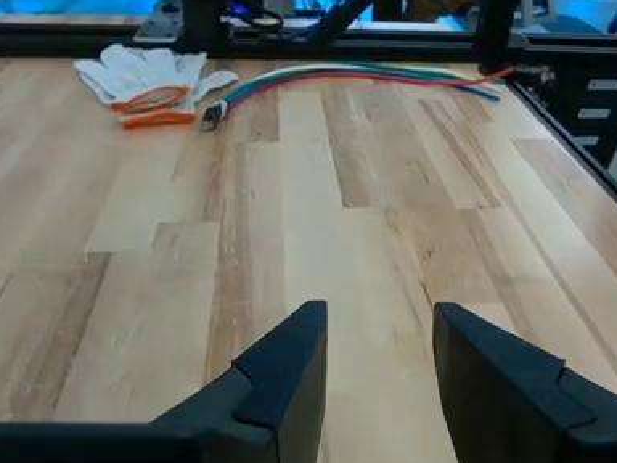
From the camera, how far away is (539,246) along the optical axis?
1.192ft

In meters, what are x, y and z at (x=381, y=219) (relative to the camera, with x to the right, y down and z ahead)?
(0.055, -0.009, 0.387)

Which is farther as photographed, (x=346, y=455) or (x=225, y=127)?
(x=225, y=127)

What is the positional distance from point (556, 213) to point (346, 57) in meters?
0.357

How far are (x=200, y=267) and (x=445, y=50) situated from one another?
473mm

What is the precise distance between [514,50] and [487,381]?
0.677m

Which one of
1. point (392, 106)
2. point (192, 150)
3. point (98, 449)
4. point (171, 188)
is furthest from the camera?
point (392, 106)

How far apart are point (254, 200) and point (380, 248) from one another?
107 mm

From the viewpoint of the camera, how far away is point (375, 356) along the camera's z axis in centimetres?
28.4

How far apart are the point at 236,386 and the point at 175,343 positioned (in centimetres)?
23.2

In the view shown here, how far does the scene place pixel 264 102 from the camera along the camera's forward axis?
55.3cm

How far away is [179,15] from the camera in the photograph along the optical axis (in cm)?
70.0

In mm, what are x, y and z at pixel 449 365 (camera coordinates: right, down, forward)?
(25, 24, 91)

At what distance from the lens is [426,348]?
28.8 cm

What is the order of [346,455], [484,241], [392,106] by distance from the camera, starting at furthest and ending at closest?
[392,106] → [484,241] → [346,455]

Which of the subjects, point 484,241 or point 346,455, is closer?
point 346,455

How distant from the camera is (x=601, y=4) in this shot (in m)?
3.464

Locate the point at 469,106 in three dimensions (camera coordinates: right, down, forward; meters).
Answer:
(0.176, -0.135, 0.558)

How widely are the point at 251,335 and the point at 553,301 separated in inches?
7.42

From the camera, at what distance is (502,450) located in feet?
0.234

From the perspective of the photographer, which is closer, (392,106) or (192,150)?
(192,150)

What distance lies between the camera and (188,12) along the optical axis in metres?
0.619

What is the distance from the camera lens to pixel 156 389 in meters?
0.264
